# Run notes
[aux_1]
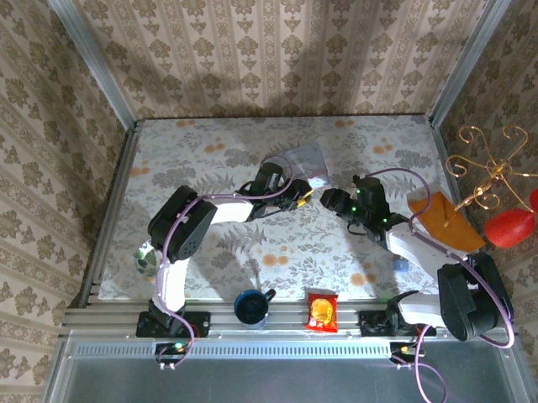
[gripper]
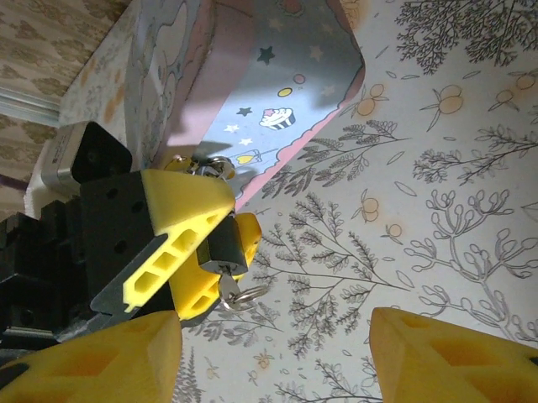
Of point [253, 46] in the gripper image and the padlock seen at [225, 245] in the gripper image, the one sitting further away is the padlock seen at [225, 245] in the gripper image.
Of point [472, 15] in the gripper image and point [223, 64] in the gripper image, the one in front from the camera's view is point [223, 64] in the gripper image.
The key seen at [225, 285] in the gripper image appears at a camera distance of 14.7 centimetres.
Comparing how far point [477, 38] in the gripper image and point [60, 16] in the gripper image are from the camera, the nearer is point [477, 38] in the gripper image.
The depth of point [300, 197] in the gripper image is 22.5 centimetres.
